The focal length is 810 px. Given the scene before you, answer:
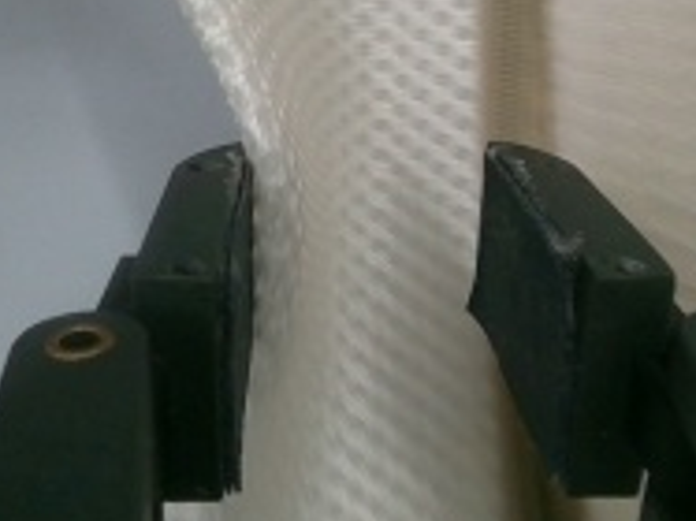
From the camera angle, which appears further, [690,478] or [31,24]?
[31,24]

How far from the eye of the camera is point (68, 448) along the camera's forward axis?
5.9 centimetres

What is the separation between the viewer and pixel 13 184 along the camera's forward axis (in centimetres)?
20.8

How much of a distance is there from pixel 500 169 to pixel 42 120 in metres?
0.159

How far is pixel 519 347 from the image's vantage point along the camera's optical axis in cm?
9.0

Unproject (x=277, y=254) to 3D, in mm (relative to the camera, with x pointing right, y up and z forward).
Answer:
(-10, 1, 112)

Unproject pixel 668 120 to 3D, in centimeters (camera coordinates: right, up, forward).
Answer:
(5.8, 2.5, 14.6)

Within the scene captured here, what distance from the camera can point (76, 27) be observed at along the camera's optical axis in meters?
0.229

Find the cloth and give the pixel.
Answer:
[374,76]

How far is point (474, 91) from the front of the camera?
14.7 centimetres

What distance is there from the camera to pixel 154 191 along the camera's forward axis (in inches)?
7.84

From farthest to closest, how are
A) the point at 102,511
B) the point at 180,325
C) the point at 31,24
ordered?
the point at 31,24 → the point at 180,325 → the point at 102,511

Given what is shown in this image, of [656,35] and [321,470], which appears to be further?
[656,35]

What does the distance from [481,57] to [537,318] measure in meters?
0.079

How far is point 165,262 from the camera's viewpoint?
7.7cm

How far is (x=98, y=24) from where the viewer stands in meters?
0.228

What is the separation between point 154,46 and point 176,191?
14.4cm
